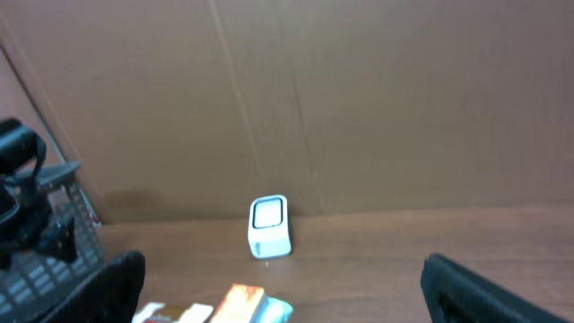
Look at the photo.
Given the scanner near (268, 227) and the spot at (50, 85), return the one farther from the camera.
the spot at (50, 85)

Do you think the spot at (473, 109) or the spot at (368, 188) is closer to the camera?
the spot at (473, 109)

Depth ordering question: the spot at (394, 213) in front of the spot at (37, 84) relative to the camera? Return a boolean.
true

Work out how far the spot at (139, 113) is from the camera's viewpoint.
786 millimeters

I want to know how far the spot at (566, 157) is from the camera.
546 millimeters

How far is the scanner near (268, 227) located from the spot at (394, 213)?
293 millimeters

